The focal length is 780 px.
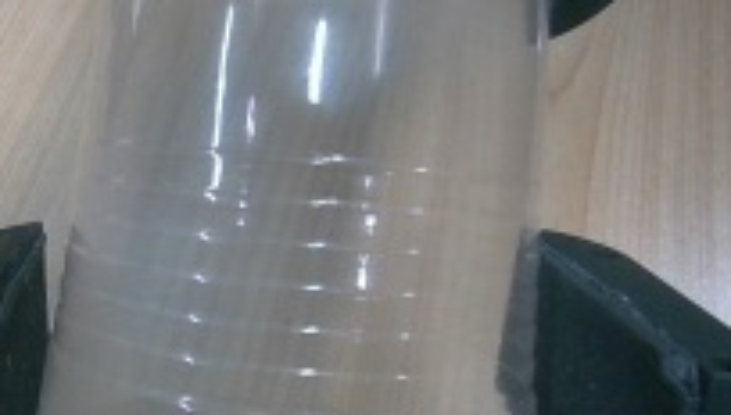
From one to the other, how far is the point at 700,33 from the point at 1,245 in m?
0.209

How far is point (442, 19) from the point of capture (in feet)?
0.299

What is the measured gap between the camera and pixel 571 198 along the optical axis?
20.9 cm

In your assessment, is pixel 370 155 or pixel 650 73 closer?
pixel 370 155

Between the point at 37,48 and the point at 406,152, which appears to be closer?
the point at 406,152

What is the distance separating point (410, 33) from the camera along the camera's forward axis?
3.27 inches

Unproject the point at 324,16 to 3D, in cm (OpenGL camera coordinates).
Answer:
(-0.4, 1.8, -7.7)

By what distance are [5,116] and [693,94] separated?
0.643 ft

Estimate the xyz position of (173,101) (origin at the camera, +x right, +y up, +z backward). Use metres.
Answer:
(-0.020, 0.011, -0.080)

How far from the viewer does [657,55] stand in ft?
0.775

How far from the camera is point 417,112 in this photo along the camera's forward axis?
95mm

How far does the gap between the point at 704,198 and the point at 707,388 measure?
145 millimetres

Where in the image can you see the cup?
(309, 277)

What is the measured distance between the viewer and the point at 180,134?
3.03 inches

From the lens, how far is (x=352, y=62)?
0.078 m

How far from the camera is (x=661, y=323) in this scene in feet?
0.270
